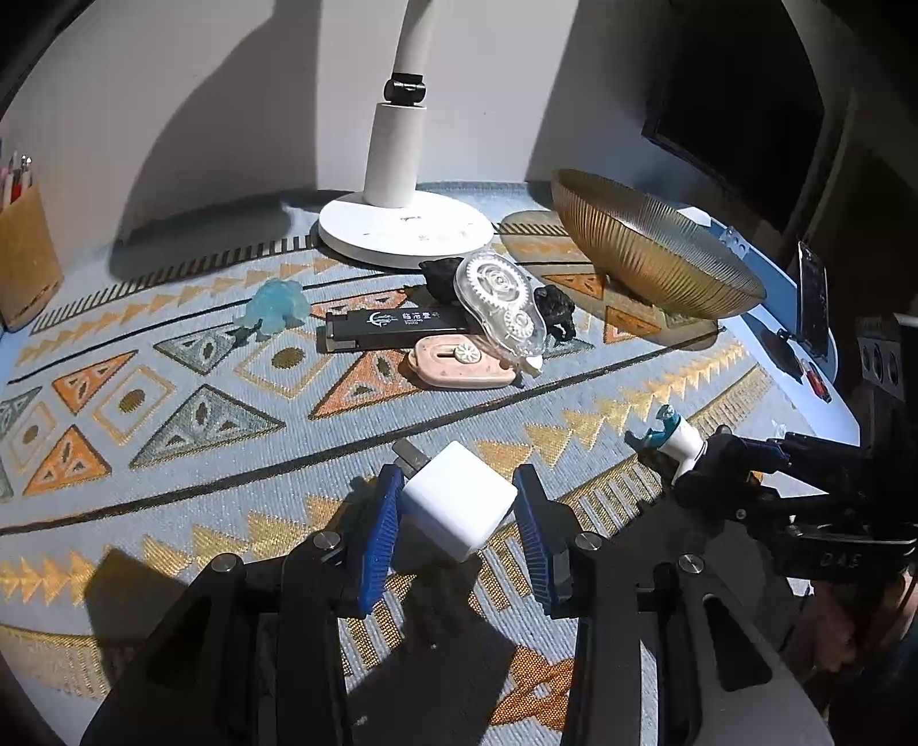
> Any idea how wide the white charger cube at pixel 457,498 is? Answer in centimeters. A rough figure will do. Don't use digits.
Three centimetres
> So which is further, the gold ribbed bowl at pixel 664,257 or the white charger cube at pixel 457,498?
The gold ribbed bowl
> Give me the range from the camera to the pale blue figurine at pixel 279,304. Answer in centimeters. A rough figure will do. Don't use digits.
Eighteen centimetres
